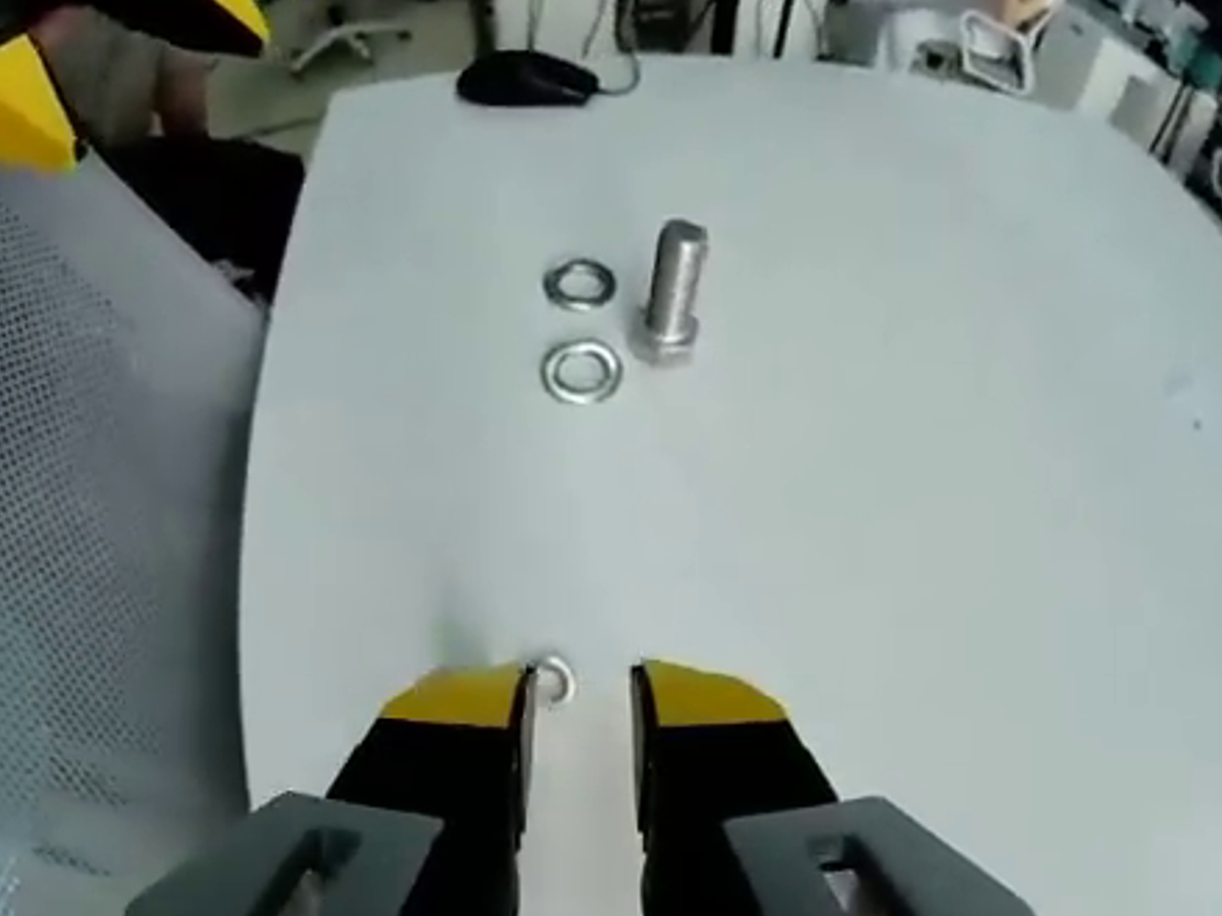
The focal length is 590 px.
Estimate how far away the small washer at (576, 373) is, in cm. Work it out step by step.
Actual size ≈ 3.5 cm
Edges: (541, 373), (622, 373)
Apparent size = 622 - 541 = 81 px
Distance from the camera = focal length · actual size / apparent size = 590 · 3.5 / 81 = 25.5 cm
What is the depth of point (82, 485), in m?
0.161
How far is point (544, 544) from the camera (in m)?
0.215
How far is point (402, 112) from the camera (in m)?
0.418
